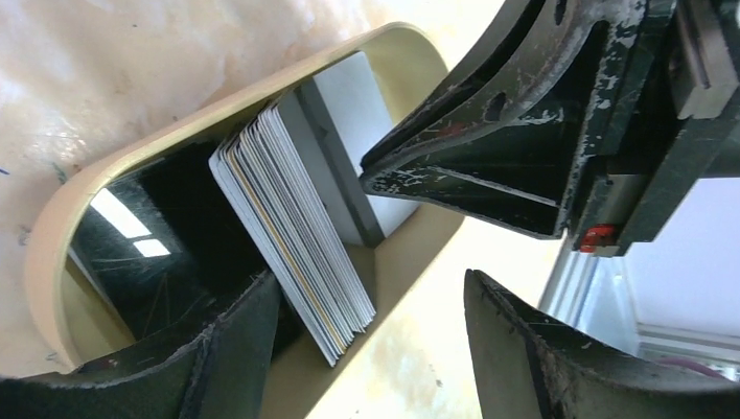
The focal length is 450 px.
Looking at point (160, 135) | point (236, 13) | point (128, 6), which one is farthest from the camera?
point (236, 13)

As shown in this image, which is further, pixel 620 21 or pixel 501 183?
pixel 501 183

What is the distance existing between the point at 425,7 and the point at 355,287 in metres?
0.192

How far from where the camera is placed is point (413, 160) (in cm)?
16.3

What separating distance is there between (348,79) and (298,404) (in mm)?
141

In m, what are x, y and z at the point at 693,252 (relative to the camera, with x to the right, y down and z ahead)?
(0.397, 0.053, 0.547)

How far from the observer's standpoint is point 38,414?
4.5 centimetres

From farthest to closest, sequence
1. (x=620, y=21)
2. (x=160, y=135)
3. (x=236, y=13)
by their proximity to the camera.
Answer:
1. (x=236, y=13)
2. (x=160, y=135)
3. (x=620, y=21)

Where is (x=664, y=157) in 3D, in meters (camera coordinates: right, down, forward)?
(0.070, -0.012, 0.107)

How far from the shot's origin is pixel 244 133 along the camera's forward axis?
0.135 meters

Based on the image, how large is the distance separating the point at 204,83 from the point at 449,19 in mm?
188

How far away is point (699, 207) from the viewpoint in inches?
20.00

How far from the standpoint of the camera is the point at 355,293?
170 mm

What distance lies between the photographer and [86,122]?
0.142 metres

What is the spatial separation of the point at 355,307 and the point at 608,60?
0.380 feet

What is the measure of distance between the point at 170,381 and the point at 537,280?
15.05 inches

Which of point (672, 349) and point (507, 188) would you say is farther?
point (672, 349)

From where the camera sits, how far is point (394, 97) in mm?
235

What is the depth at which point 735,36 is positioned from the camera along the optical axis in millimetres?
83

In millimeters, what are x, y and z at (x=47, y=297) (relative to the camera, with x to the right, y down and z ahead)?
(-73, 20, 100)

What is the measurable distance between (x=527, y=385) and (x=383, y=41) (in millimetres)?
163

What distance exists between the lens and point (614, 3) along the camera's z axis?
0.087 m

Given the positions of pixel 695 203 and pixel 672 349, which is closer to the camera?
pixel 695 203
